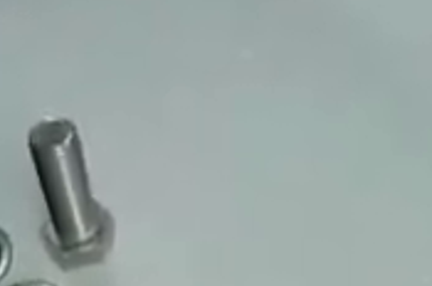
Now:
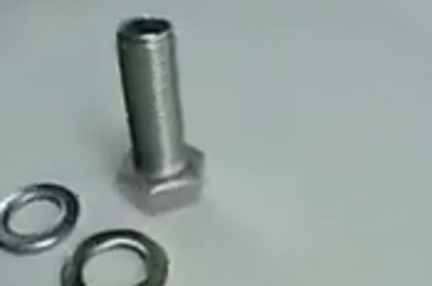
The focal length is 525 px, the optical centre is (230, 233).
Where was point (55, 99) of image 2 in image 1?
[11, 126]
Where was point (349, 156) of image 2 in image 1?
[250, 227]
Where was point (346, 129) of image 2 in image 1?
[258, 194]
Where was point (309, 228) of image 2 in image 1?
out of view
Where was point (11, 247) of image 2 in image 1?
out of view
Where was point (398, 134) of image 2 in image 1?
[306, 205]
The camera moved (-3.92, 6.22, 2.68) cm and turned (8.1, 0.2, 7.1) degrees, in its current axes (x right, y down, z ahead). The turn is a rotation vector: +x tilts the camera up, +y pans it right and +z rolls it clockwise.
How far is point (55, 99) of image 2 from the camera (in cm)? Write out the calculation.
In image 1: (11, 126)
Lens distortion: too large to triangulate
Depth ≈ 24.9 cm
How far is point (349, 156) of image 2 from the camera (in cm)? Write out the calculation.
In image 1: (250, 227)
Lens distortion: small
Corrected for the turn = (250, 227) rotated by (-8.1, -0.2, -7.1) degrees = (252, 299)
Disparity in y = 299 − 156 = 143 px
Pixels from centre = 299 − 233 = 66 px
Depth = (focal length × move down − pixels from centre × move ahead) / disparity = (525 × 6.22 − 66 × 2.68) / 143 = (3265.5 − 176.88) / 143 = 3088.62 / 143 = 21.6 cm
